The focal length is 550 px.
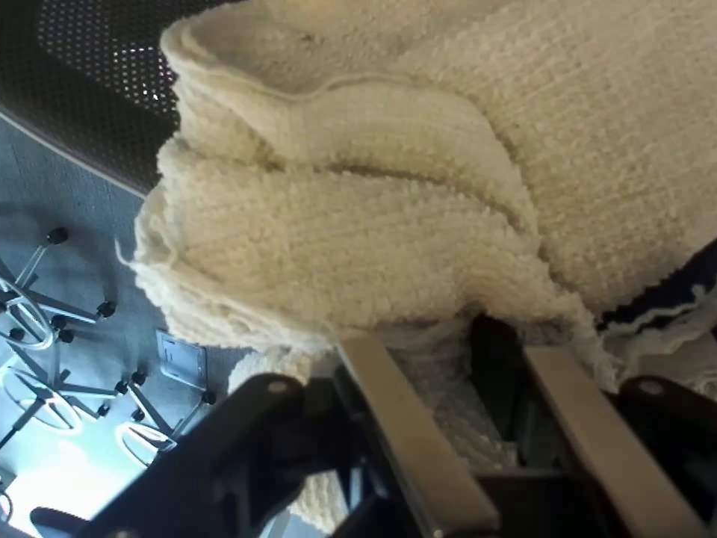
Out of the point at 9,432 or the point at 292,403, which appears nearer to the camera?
the point at 292,403

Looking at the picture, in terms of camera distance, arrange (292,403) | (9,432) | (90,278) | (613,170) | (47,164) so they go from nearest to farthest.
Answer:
(292,403), (613,170), (47,164), (90,278), (9,432)

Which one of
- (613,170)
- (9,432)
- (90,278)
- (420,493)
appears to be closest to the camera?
(420,493)

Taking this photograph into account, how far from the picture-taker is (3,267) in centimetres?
241.2

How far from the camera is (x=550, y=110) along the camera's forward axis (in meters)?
0.134

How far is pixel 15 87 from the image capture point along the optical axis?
20.4cm

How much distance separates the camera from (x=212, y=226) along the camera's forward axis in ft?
0.425

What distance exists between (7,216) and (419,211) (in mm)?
2564

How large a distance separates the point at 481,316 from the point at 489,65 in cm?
6.1

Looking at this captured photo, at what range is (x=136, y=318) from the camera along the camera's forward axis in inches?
93.09

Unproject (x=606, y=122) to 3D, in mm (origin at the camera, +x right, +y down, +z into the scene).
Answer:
(59, -35, 135)

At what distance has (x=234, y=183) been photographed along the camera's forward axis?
5.03 inches

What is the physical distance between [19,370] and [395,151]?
10.837 ft

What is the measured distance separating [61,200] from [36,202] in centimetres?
14.7

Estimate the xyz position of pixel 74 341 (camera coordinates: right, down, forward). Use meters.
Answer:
(-1.415, 0.359, 2.649)

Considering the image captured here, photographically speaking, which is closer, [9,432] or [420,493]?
[420,493]

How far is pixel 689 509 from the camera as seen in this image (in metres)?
0.077

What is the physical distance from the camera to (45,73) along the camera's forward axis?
0.687 feet

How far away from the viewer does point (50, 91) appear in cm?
20.7

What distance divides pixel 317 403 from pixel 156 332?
2438 mm

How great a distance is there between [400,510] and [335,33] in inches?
4.48

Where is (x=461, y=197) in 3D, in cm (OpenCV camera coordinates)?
(2.4, -1.7, 13.0)

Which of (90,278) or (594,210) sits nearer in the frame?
(594,210)
